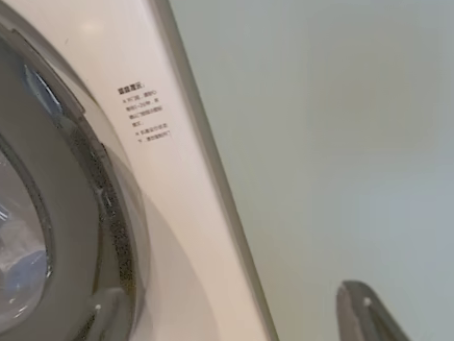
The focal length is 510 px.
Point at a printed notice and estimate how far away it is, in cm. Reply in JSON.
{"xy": [141, 102], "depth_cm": 38.7}
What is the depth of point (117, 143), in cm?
41.9
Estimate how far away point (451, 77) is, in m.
0.35
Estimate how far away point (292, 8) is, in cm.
34.1
